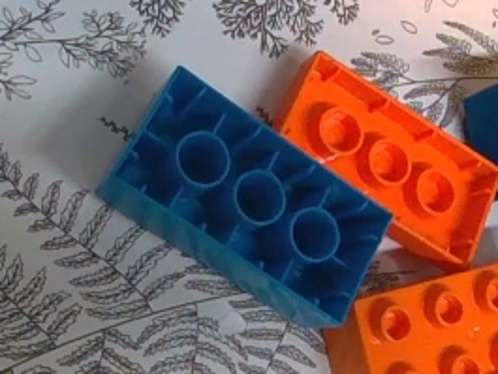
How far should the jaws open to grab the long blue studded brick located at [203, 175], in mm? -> Approximately 35 millimeters
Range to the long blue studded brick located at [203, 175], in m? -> Approximately 0.173 meters
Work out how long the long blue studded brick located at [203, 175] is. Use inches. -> Approximately 2.5 inches
